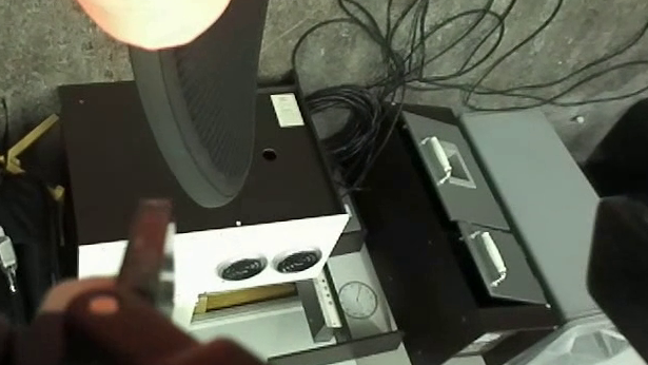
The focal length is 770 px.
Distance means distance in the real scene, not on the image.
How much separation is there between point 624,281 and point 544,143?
2695mm

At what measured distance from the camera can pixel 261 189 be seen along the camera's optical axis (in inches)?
74.97

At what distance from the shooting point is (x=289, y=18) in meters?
1.996

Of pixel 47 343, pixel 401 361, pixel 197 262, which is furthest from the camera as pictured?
pixel 401 361

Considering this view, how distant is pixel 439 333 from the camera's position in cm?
217.1

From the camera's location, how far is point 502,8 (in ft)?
7.489

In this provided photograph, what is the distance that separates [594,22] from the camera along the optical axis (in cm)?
252.3

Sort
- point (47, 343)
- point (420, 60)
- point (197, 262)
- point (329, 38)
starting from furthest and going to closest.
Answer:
point (420, 60), point (329, 38), point (197, 262), point (47, 343)

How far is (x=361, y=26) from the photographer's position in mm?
2125

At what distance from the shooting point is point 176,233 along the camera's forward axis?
5.752ft

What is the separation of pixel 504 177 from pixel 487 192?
21.3 cm

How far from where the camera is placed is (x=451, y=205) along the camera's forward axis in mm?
2240

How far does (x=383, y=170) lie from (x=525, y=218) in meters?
0.456

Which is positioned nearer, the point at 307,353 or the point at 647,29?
the point at 307,353

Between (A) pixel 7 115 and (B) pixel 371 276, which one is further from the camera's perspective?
(B) pixel 371 276

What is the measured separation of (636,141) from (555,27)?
91.4 cm

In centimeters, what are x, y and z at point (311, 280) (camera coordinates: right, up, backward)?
(-4.2, -28.3, -229.6)

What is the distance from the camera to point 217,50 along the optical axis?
0.545m

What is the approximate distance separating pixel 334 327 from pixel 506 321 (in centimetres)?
47.2

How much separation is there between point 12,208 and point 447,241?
1148 millimetres

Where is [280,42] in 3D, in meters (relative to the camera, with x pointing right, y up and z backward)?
(-0.118, 0.378, -2.069)

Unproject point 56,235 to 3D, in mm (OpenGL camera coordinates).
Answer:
(-633, -127, -1777)

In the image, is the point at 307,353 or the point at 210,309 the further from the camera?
the point at 210,309
